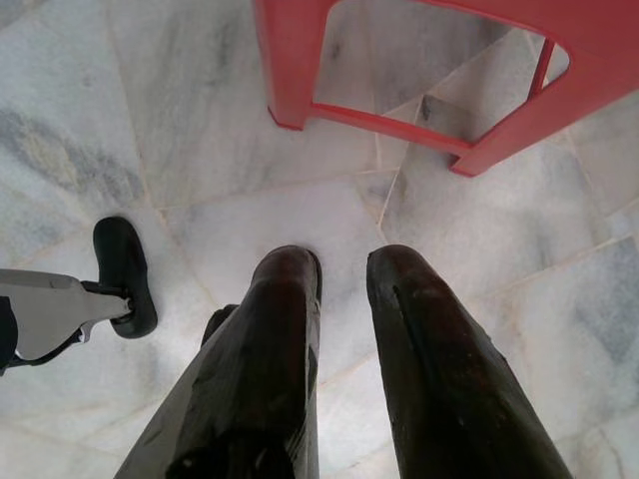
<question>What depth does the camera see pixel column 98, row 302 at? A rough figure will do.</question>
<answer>around 52 cm</answer>
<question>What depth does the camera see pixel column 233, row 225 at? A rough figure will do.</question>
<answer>around 64 cm</answer>
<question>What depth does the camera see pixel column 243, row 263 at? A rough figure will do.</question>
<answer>around 64 cm</answer>
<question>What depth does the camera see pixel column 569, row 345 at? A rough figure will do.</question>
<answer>around 66 cm</answer>
